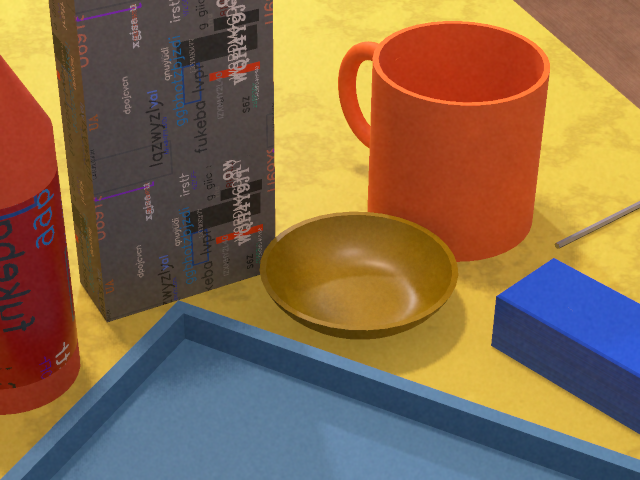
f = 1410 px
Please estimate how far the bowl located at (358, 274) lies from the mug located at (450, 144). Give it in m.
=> approximately 0.081 m
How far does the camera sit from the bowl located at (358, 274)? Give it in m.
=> approximately 0.704 m
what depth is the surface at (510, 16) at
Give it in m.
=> approximately 0.948 m
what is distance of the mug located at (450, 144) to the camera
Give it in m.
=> approximately 0.680 m
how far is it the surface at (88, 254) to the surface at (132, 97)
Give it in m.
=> approximately 0.093 m
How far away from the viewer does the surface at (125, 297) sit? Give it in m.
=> approximately 0.674 m
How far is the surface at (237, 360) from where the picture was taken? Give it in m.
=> approximately 0.651 m
